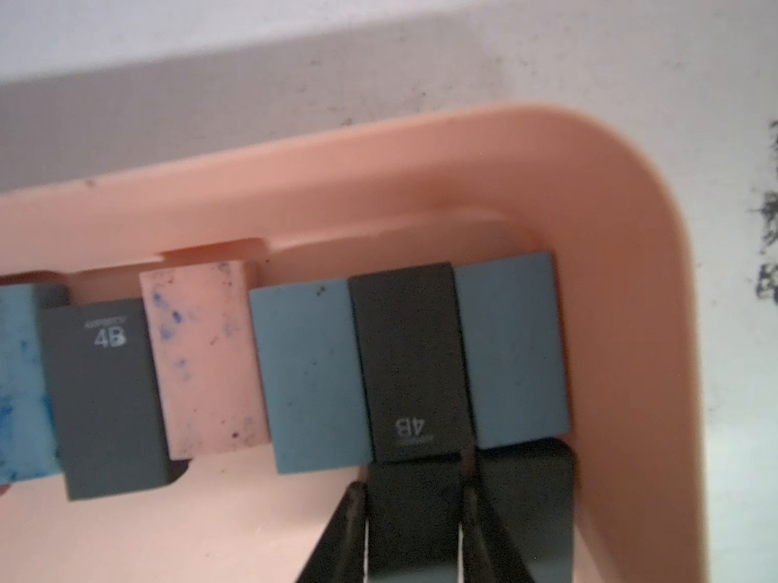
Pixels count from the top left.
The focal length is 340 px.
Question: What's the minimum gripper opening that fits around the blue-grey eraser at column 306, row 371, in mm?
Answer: Best guess: 24 millimetres.

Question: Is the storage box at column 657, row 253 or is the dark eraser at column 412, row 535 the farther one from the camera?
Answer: the dark eraser

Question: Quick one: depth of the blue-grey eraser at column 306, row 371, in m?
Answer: That's 0.084 metres.

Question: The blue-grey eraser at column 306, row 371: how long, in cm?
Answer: 4.4 centimetres, roughly.

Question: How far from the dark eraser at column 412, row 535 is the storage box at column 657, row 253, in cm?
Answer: Around 8.1 centimetres.

